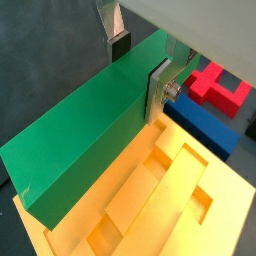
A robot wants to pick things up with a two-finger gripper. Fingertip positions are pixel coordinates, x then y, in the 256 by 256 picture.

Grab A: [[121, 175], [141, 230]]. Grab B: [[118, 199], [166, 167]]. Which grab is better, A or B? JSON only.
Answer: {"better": "A", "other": "finger_hits_object"}

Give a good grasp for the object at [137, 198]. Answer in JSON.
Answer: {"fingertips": [[118, 180], [149, 218]]}

